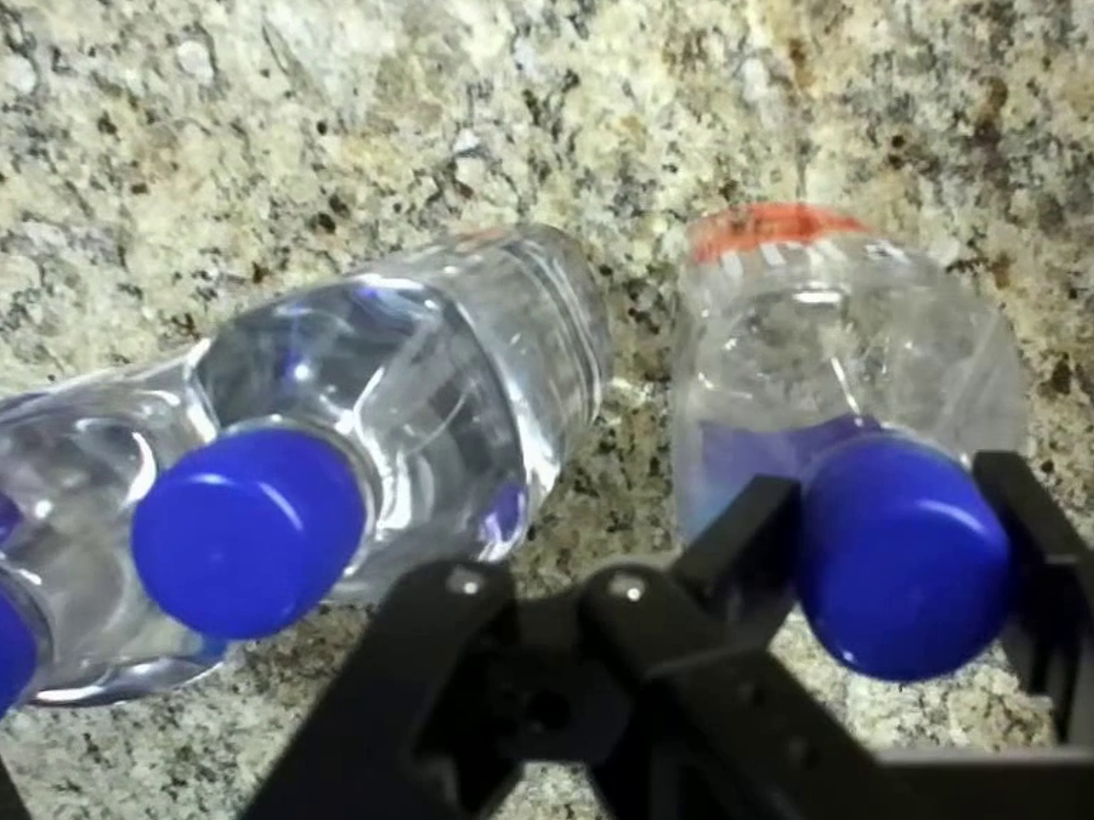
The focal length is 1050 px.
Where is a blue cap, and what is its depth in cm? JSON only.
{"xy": [249, 521], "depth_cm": 15.4}
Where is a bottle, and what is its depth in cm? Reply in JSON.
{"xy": [848, 367], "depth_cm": 18.9}
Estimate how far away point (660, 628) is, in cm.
11.5
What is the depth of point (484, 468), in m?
0.198
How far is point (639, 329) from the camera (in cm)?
32.5
